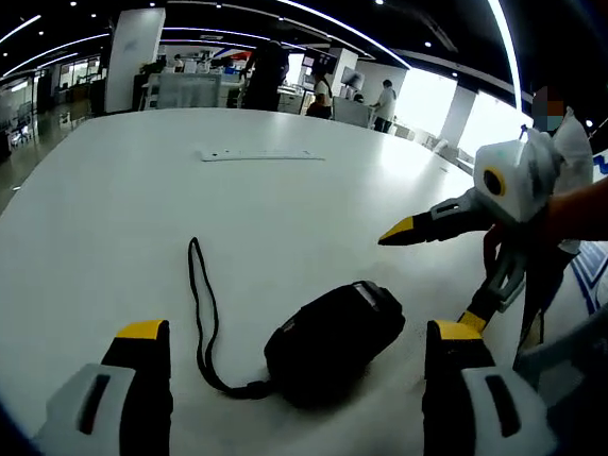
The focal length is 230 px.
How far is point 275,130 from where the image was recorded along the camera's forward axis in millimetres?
669

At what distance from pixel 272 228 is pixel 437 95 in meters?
6.117

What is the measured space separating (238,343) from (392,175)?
594mm

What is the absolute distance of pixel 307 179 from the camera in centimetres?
41.8

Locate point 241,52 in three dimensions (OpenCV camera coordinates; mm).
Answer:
(-1829, -5029, 4820)

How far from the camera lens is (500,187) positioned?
12.5 centimetres

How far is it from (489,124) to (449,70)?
1.694 meters

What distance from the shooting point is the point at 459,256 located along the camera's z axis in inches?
13.30

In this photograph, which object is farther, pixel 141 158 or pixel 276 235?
pixel 141 158

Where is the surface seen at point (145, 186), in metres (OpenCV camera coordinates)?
(-0.237, -0.060, 0.269)

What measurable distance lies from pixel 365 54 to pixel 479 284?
7236 millimetres

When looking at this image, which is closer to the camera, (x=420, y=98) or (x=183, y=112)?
(x=183, y=112)

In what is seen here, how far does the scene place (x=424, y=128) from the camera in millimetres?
4704

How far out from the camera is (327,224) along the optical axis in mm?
308

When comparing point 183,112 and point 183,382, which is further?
point 183,112

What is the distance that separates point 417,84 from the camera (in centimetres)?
447.5

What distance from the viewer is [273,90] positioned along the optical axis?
2514 millimetres
